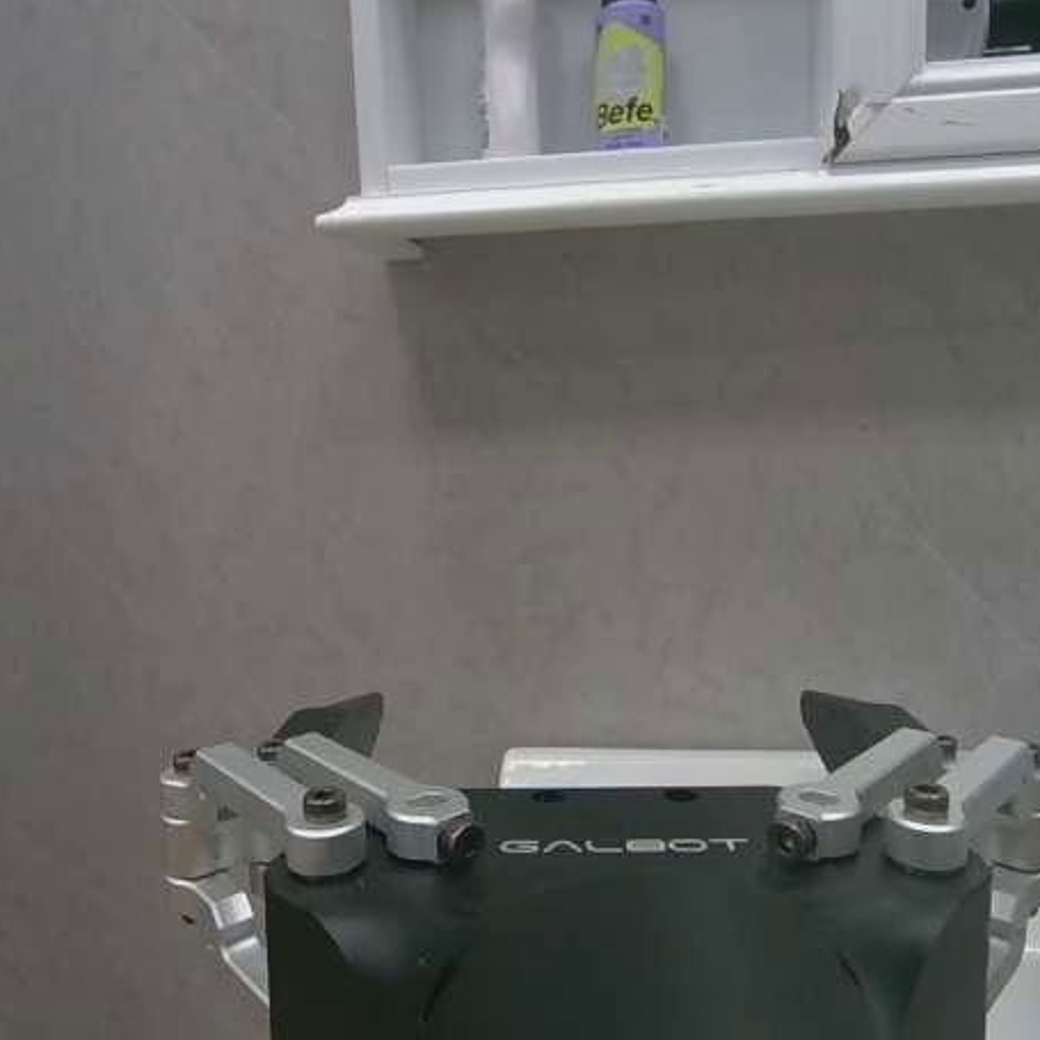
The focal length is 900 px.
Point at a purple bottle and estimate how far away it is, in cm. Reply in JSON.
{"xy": [632, 21], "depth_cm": 53.9}
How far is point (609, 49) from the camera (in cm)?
54.5
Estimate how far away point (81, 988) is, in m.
0.777
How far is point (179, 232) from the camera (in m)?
0.671
